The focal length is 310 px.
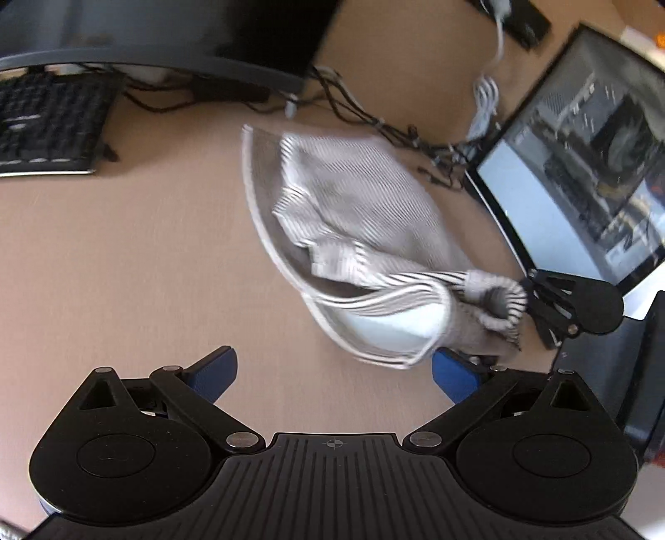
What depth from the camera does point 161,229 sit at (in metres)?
0.22

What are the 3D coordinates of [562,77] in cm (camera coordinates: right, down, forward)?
(38.1, -33.3, 33.3)

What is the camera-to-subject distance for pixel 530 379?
0.08 metres

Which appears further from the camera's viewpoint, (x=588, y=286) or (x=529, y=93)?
(x=529, y=93)

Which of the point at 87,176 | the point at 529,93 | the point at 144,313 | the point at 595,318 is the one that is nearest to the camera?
the point at 595,318

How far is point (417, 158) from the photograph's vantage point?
0.51 m

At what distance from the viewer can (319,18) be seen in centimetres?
21.2

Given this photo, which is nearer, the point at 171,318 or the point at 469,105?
the point at 171,318

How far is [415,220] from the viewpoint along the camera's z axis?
26.2cm

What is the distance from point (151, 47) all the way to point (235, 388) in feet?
1.02

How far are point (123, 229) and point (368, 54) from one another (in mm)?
437

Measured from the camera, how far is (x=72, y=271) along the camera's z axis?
160mm

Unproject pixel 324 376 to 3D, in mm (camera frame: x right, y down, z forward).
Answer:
(-8, 69, 201)

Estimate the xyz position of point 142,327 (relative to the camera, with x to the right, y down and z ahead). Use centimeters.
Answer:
(-12.5, 3.4, 16.8)

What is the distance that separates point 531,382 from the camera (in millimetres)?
79

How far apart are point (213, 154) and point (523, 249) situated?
0.45 m

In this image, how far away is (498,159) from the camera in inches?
19.02

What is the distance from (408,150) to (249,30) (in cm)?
37.3

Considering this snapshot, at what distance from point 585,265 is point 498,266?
13.7cm

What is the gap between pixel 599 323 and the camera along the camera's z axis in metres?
0.14

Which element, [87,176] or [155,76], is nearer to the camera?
[87,176]

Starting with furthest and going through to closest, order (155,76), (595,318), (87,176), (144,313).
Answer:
1. (155,76)
2. (87,176)
3. (144,313)
4. (595,318)

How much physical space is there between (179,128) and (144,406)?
1.089 ft
